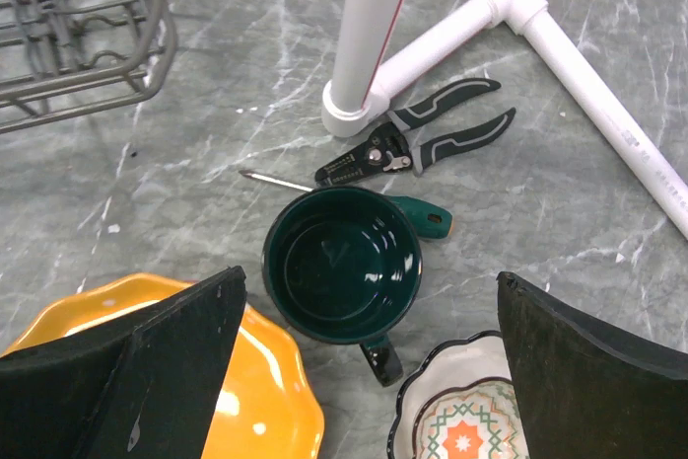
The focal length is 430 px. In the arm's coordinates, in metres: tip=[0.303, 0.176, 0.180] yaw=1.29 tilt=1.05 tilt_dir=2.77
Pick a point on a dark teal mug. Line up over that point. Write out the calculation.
Dark teal mug: pixel (343, 264)
Spot straight below the gripper: (342, 288)
Offset right in the picture ≈ 0.000 m
Offset up in the picture ≈ 0.018 m
Picture right, in the arm's axes = (cos(yaw), sin(yaw)) = (cos(1.29), sin(1.29)) = (0.277, 0.961)
Picture up, in the arm's axes = (-sin(yaw), cos(yaw)) = (-0.961, 0.277)
Move = offset right * picture right + offset up * picture up = 0.000 * (0.277, 0.961) + 0.018 * (-0.961, 0.277) = (-0.017, 0.005) m
Goal = tip + move = (0.303, 0.176) + (-0.017, 0.005) = (0.286, 0.181) m
Length of the move = sqrt((-0.017)^2 + 0.005^2) = 0.018 m
Lined up before moving (within 0.02 m)? 0.018 < 0.02, so yes
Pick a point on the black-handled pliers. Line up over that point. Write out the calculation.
Black-handled pliers: pixel (383, 153)
Spot straight below the gripper: (342, 288)
Offset right in the picture ≈ 0.030 m
Offset up in the picture ≈ 0.103 m
Picture right, in the arm's axes = (cos(yaw), sin(yaw)) = (cos(1.29), sin(1.29)) = (0.277, 0.961)
Picture up, in the arm's axes = (-sin(yaw), cos(yaw)) = (-0.961, 0.277)
Move = offset right * picture right + offset up * picture up = 0.030 * (0.277, 0.961) + 0.103 * (-0.961, 0.277) = (-0.091, 0.057) m
Goal = tip + move = (0.303, 0.176) + (-0.091, 0.057) = (0.212, 0.233) m
Length of the move = sqrt((-0.091)^2 + 0.057^2) = 0.107 m
Lined up before moving (within 0.02 m)? 0.107 >= 0.02, so no
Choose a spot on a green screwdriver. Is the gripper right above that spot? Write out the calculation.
Green screwdriver: pixel (430, 217)
Spot straight below the gripper: (342, 288)
Offset right in the picture ≈ 0.063 m
Offset up in the picture ≈ 0.052 m
Picture right, in the arm's axes = (cos(yaw), sin(yaw)) = (cos(1.29), sin(1.29)) = (0.277, 0.961)
Picture up, in the arm's axes = (-sin(yaw), cos(yaw)) = (-0.961, 0.277)
Move = offset right * picture right + offset up * picture up = 0.063 * (0.277, 0.961) + 0.052 * (-0.961, 0.277) = (-0.033, 0.075) m
Goal = tip + move = (0.303, 0.176) + (-0.033, 0.075) = (0.270, 0.251) m
Length of the move = sqrt((-0.033)^2 + 0.075^2) = 0.082 m
Lined up (within 0.02 m)? 0.082 >= 0.02, so no
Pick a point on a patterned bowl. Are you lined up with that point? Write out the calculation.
Patterned bowl: pixel (455, 424)
Spot straight below the gripper: (342, 288)
Offset right in the picture ≈ 0.082 m
Offset up in the picture ≈ -0.095 m
Picture right, in the arm's axes = (cos(yaw), sin(yaw)) = (cos(1.29), sin(1.29)) = (0.277, 0.961)
Picture up, in the arm's axes = (-sin(yaw), cos(yaw)) = (-0.961, 0.277)
Move = offset right * picture right + offset up * picture up = 0.082 * (0.277, 0.961) + (-0.095) * (-0.961, 0.277) = (0.114, 0.052) m
Goal = tip + move = (0.303, 0.176) + (0.114, 0.052) = (0.417, 0.228) m
Length of the move = sqrt(0.114^2 + 0.052^2) = 0.125 m
Lined up (within 0.02 m)? 0.125 >= 0.02, so no
